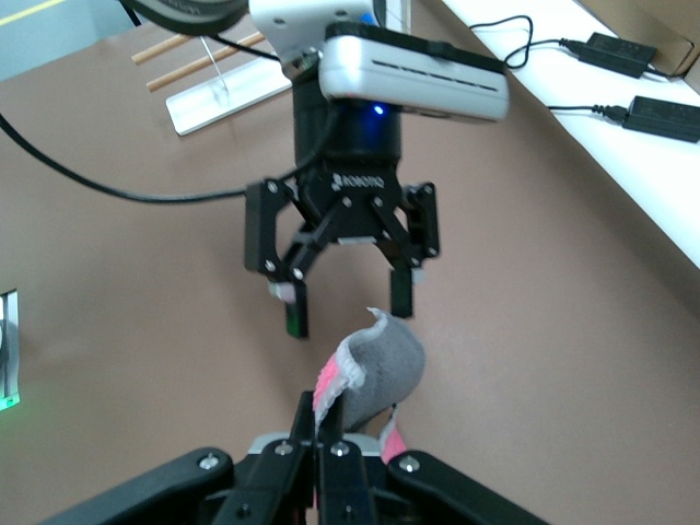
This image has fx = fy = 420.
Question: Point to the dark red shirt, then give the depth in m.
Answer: I don't see any dark red shirt in this image.

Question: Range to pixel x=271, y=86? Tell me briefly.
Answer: Roughly 0.836 metres.

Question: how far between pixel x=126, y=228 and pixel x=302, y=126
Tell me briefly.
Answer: ~0.535 metres

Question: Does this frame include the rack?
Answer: yep

